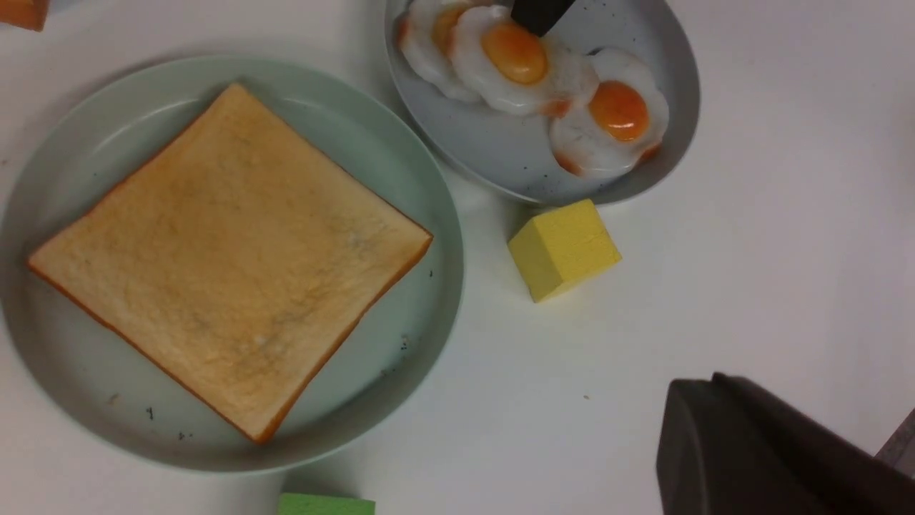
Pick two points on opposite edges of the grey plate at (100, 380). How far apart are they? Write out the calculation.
Real span ~ 18.5 cm
Endpoints: (231, 56), (231, 471)
Apparent span = 471 - 56 = 415 px
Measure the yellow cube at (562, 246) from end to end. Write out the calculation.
Real span ~ 4.6 cm
Endpoints: (519, 269), (604, 226)
Apparent span = sqrt((604 - 519)**2 + (269 - 226)**2) = 95 px
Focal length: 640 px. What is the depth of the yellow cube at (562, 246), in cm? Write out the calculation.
Distance = focal length * real span / apparent span = 640 * 4.6 / 95 = 31.0 cm
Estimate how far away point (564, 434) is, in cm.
30.9
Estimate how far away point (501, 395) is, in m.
0.307
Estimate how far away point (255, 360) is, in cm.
26.3
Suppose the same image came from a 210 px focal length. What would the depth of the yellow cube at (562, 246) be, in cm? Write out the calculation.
Distance = focal length * real span / apparent span = 210 * 4.6 / 95 = 10.2 cm
